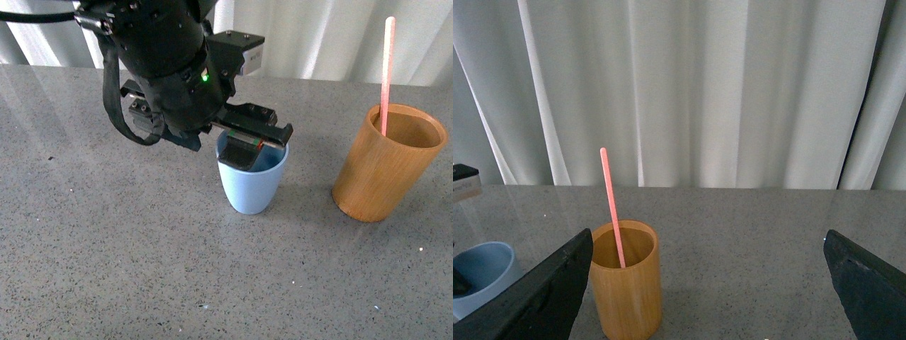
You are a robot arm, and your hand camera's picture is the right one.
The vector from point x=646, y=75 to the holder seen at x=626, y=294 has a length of 38.3 cm.
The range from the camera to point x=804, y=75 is 52.7 cm.
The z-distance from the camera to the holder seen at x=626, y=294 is 29.2 cm.
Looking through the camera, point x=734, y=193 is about 62.6 cm away.
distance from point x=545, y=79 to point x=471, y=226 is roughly 31.8 cm
